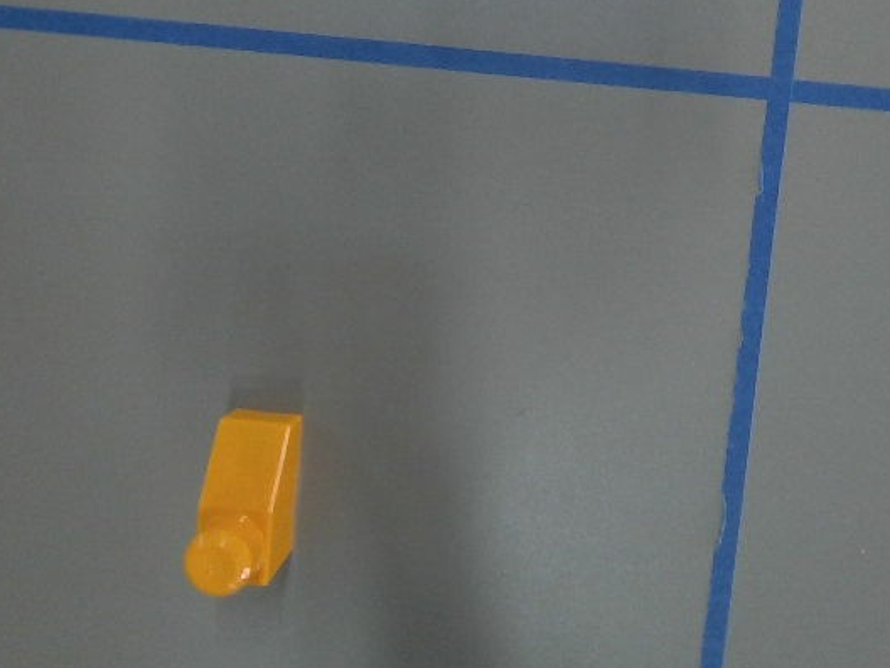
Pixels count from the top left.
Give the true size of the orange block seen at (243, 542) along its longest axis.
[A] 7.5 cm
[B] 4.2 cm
A
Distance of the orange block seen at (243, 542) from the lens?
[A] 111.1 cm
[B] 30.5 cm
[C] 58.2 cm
B
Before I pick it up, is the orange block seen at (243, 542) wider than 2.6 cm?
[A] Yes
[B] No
A
